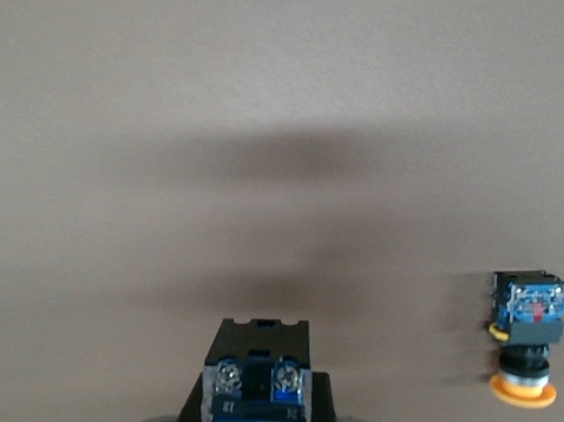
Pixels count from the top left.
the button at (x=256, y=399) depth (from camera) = 12.5 cm.
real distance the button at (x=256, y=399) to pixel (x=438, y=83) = 21.6 cm.
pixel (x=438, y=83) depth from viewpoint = 26.9 cm.
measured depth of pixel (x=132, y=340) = 31.0 cm.
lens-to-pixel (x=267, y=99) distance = 27.6 cm.
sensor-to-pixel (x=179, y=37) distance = 27.1 cm.
